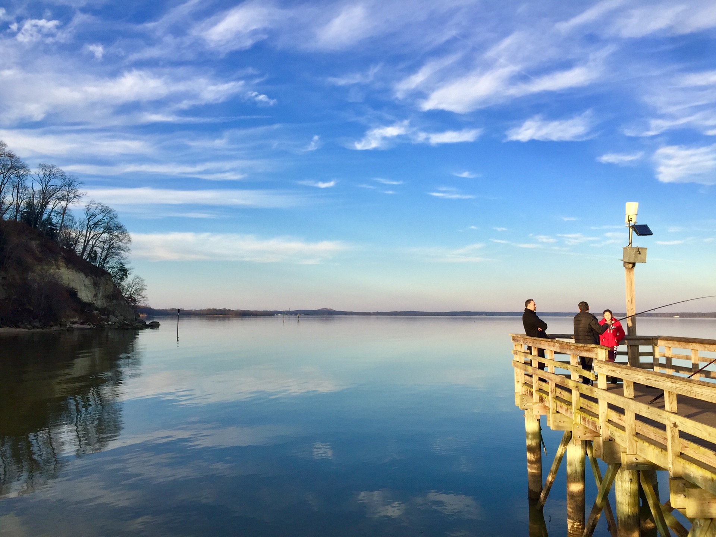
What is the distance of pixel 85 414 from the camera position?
17.8m

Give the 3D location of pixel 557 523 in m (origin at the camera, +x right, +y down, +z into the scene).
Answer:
(4.00, 5.12, 9.71)

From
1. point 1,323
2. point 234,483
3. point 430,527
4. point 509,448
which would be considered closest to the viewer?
point 430,527

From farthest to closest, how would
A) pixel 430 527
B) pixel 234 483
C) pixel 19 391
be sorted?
pixel 19 391 → pixel 234 483 → pixel 430 527

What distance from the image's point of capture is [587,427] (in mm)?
7934

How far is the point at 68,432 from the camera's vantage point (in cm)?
1528

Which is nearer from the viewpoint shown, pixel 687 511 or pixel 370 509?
pixel 687 511

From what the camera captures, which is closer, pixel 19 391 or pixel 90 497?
pixel 90 497

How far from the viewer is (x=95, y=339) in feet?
189

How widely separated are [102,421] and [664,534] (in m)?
16.9

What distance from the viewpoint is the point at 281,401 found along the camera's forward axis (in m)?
22.2

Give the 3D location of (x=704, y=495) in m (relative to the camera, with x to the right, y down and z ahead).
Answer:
(3.63, 2.37, 5.07)

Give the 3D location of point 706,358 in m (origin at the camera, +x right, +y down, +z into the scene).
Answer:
(6.86, 1.77, 9.54)

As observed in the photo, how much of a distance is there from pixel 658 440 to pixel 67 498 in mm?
10891

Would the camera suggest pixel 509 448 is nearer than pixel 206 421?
Yes

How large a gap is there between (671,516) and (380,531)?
4.88 meters

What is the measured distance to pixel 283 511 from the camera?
995 centimetres

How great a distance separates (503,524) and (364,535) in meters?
2.88

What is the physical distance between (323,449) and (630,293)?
9.56 m

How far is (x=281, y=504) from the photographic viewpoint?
10273 mm

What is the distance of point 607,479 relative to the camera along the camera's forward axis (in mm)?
7500

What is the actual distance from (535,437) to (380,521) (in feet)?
13.2

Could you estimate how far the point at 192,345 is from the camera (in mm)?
55031
